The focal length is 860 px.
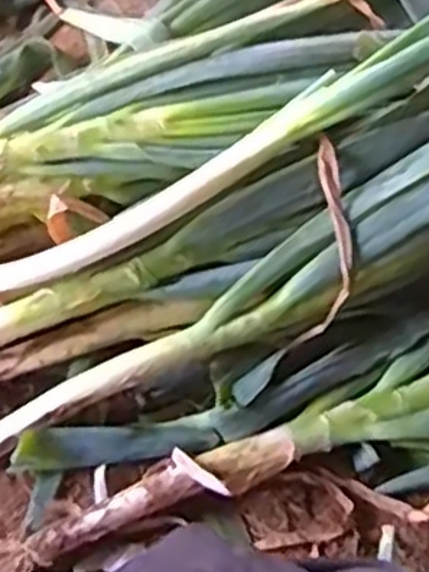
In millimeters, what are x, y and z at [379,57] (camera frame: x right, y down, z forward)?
(159, -221, 832)

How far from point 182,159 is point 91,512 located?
35.9cm

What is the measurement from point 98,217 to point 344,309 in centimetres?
26.6

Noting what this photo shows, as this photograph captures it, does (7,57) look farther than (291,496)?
Yes

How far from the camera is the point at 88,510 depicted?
0.839m

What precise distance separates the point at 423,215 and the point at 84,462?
1.342ft

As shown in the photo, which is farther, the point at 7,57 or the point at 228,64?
the point at 7,57

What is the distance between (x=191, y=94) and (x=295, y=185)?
0.142m

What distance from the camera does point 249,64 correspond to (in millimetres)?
880

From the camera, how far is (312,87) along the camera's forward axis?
86.7 centimetres

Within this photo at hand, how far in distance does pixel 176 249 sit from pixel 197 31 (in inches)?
9.57

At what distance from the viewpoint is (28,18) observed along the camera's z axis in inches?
44.49

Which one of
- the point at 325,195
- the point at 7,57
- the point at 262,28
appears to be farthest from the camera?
the point at 7,57

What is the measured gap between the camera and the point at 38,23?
3.702 feet

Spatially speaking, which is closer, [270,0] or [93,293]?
[93,293]

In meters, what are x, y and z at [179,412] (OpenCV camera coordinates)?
(-0.036, 0.130, 0.892)

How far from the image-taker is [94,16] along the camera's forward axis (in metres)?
1.112

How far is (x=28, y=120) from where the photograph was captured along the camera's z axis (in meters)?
0.862

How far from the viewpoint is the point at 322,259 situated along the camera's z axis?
0.834 metres

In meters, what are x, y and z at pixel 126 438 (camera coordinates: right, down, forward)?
(-0.088, 0.151, 0.860)

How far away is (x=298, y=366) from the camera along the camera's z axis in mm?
875

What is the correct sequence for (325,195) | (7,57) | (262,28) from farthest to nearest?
(7,57) → (262,28) → (325,195)

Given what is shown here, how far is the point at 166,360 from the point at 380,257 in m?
0.233
